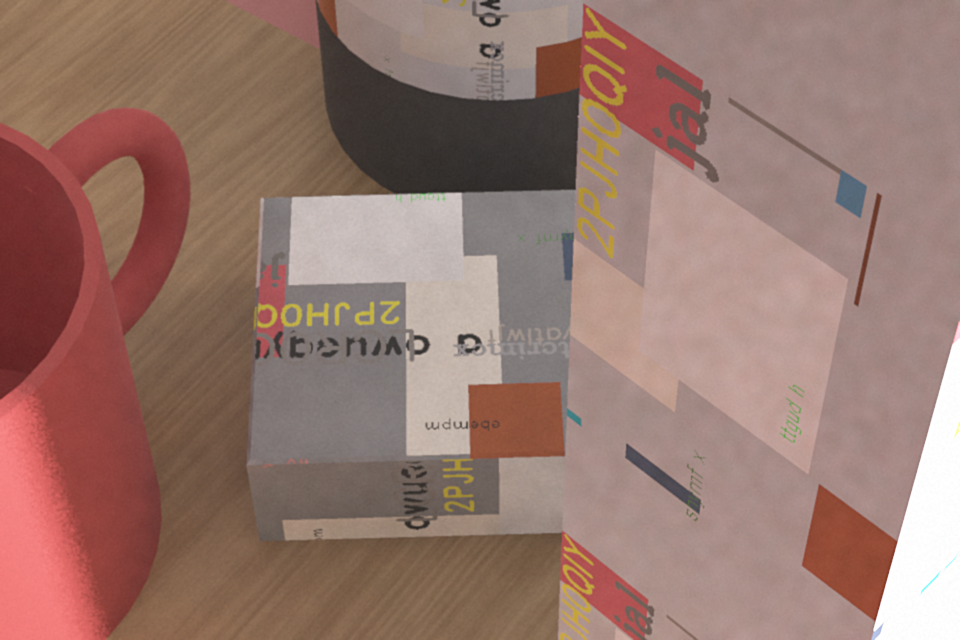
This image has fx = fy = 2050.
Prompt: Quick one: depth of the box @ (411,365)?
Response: 16.7in or so.

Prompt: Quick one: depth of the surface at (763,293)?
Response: 9.1in or so.

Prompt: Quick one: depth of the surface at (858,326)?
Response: 8.7in or so.

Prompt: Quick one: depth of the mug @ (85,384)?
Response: 14.6in or so.

